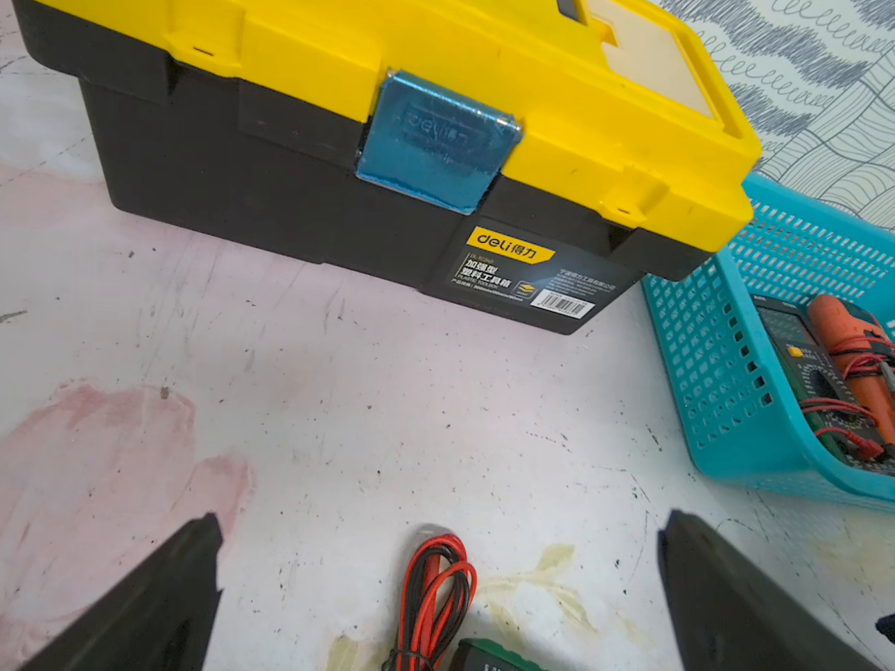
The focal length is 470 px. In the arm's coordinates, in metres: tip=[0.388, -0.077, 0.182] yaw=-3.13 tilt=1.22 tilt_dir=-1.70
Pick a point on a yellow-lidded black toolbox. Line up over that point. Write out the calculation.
Yellow-lidded black toolbox: at (362, 55)
Going straight down, the gripper lands at: (319, 641)
Gap right in the picture ~ -0.037 m (measured in the arm's xy plane; from this camera angle, the point appears right of the landing spot)
Gap up in the picture ~ 0.167 m
Picture right, in the arm's axes = (cos(yaw), sin(yaw)) = (cos(-3.13), sin(-3.13)) = (-1.000, -0.012)
Picture up, in the arm's axes = (-sin(yaw), cos(yaw)) = (0.012, -1.000)
Move = gap right * picture right + gap up * picture up = -0.037 * (-1.000, -0.012) + 0.167 * (0.012, -1.000) = (0.039, -0.167) m
Goal = tip + move = (0.388, -0.077) + (0.039, -0.167) = (0.427, -0.244) m
Length of the move = sqrt(0.039**2 + (-0.167)**2) = 0.171 m
Lined up to begin with (within 0.02 m)? 0.171 >= 0.02, so no
